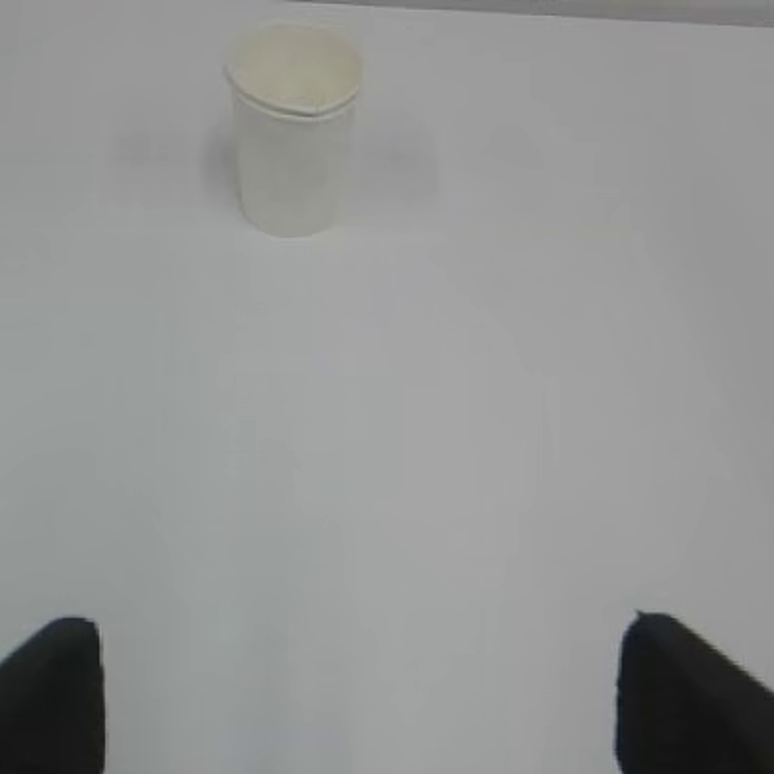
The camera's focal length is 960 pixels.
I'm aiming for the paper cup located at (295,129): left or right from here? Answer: Left.
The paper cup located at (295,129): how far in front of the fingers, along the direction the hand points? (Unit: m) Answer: 0.380 m.
